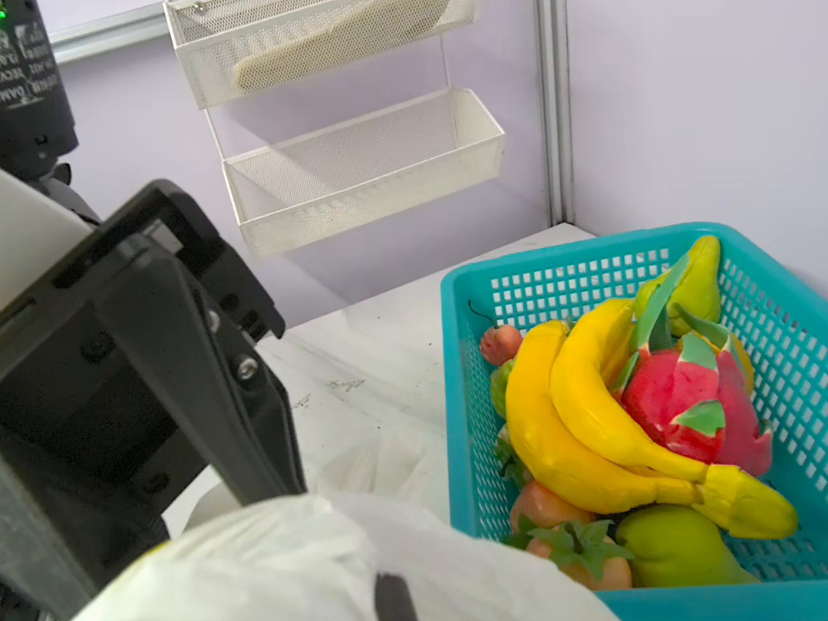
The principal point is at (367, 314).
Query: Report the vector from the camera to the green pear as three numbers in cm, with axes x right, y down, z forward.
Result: (16.9, 12.0, 27.8)
